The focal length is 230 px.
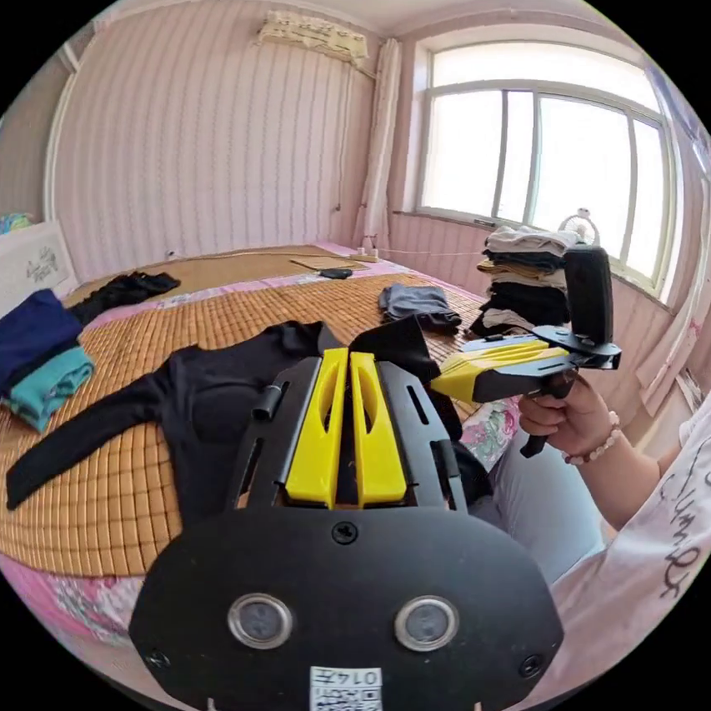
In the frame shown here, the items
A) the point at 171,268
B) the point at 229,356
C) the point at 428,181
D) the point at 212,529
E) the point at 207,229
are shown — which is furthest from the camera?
the point at 428,181

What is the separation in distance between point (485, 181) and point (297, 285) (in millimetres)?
1687

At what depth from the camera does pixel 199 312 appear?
668mm

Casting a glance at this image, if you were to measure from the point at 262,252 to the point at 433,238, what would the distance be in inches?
52.97

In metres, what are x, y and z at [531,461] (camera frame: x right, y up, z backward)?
(0.330, -0.201, -0.343)

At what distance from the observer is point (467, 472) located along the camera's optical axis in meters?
0.31

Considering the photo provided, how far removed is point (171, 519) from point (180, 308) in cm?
72.4

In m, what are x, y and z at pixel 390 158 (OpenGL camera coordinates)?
(0.321, 1.759, -1.652)

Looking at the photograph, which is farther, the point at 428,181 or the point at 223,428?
the point at 428,181

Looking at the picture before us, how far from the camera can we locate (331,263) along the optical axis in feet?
4.38

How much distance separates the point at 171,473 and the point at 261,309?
0.58 metres

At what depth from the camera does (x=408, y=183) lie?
1.73m

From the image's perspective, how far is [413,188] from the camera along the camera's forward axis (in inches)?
70.15

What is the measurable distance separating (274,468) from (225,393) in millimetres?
367

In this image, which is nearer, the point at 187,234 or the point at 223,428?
the point at 223,428

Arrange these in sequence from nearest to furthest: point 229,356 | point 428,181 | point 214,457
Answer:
point 214,457 → point 229,356 → point 428,181

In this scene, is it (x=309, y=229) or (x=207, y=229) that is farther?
(x=309, y=229)

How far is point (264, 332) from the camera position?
0.58m

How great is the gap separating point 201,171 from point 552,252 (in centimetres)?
204.3

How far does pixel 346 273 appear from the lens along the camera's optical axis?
110.9 centimetres

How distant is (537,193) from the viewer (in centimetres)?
109.3

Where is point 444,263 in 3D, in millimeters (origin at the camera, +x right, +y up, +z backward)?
(716, 729, -1717)

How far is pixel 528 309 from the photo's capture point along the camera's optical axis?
0.53 meters
